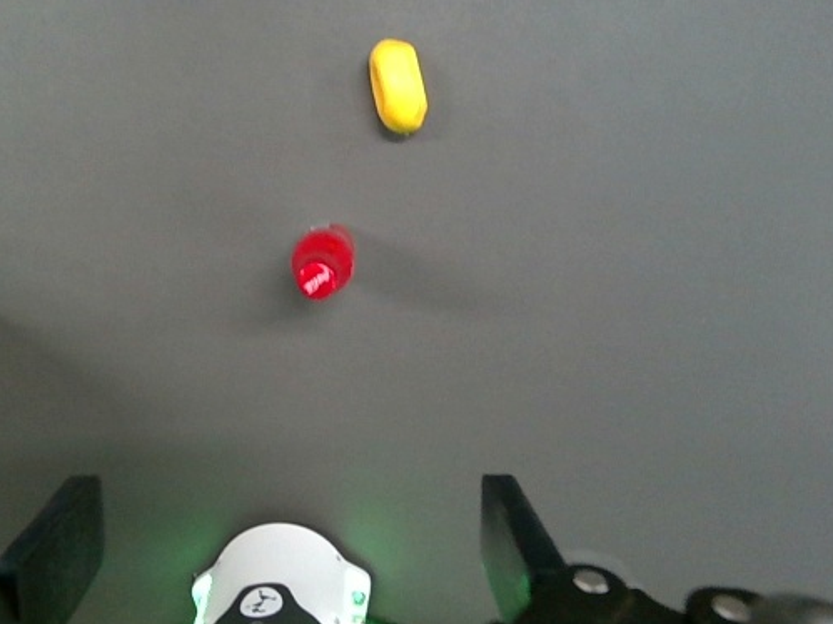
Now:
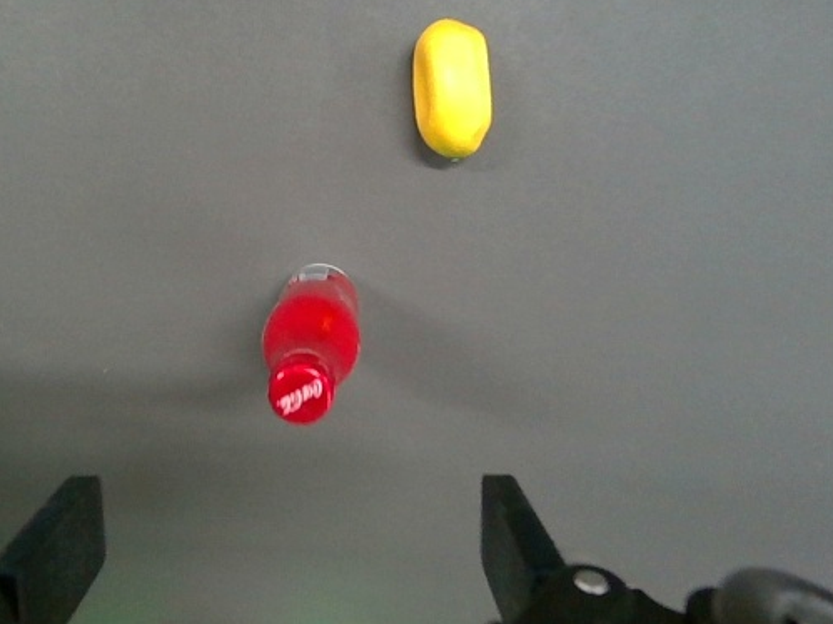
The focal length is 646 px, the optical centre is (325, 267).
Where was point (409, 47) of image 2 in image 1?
[365, 60]
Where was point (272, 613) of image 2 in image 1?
[323, 481]
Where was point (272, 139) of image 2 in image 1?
[279, 137]
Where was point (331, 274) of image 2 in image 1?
[332, 224]
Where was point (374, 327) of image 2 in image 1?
[368, 261]
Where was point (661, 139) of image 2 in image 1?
[553, 101]
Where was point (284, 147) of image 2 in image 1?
[288, 142]
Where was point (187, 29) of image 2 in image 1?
[211, 69]
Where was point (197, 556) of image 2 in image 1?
[263, 445]
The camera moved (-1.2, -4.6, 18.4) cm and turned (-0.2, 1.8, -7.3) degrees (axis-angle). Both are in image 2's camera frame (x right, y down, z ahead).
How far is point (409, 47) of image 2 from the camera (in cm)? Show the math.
Match in image 1: (365, 60)
Lens distortion: small
With the camera's turn undone = (365, 60) rotated by (0.2, -1.8, 7.3) degrees = (371, 63)
Parallax in x = 371 - 409 = -38 px
Pixels from centre = 371 - 325 = 46 px
Depth = (focal length * move right - pixels from centre * move ahead) / parallax = (646 * (-1.2) - 46 * 18.4) / (-38) = (-775.2 - 846.4) / (-38) = -1621.6 / (-38) = 42.7 cm
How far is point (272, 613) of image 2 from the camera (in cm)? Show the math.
Match in image 1: (323, 481)
Lens distortion: small
With the camera's turn undone = (323, 481) rotated by (0.2, -1.8, 7.3) degrees = (276, 475)
Parallax in y = 475 - 613 = -138 px
Pixels from centre = 475 - 267 = 208 px
Depth = (focal length * move down - pixels from centre * move ahead) / parallax = (646 * (-4.6) - 208 * 18.4) / (-138) = (-2971.6 - 3827.2) / (-138) = -6798.8 / (-138) = 49.3 cm
